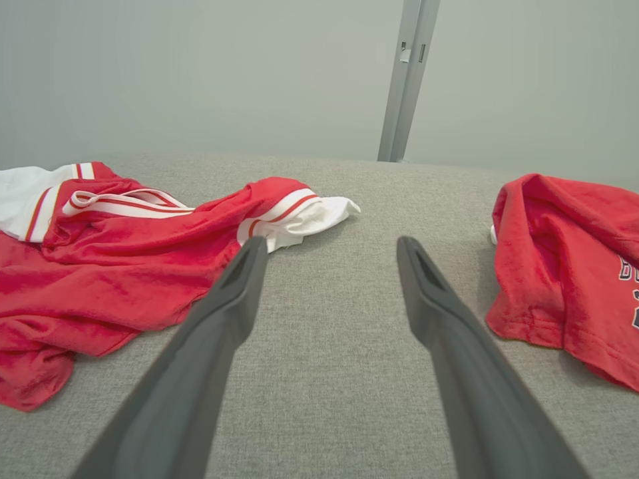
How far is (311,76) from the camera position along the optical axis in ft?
2.12

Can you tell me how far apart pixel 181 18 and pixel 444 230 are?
580mm

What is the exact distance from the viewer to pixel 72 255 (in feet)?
0.73

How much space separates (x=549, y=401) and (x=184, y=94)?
2.350 ft

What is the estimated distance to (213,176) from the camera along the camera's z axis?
1.189 feet

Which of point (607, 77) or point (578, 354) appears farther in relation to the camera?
point (607, 77)

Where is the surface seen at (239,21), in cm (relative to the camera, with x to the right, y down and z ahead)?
(-14.4, -39.3, 56.9)

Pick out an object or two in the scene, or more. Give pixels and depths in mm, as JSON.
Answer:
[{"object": "shorts", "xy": [614, 293], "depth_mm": 211}, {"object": "jersey", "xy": [62, 265], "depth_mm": 208}]

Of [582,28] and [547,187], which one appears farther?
[582,28]

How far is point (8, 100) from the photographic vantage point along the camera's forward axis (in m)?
0.60

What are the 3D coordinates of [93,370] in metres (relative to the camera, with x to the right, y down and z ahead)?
(-0.130, 0.076, 0.187)

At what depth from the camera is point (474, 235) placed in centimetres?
30.9

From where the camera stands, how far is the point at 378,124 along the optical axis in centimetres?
72.9

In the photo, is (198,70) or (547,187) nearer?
(547,187)

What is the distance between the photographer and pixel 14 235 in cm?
23.6

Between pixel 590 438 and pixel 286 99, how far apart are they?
2.204 ft

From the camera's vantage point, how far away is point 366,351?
8.28 inches

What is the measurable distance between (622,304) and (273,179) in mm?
264
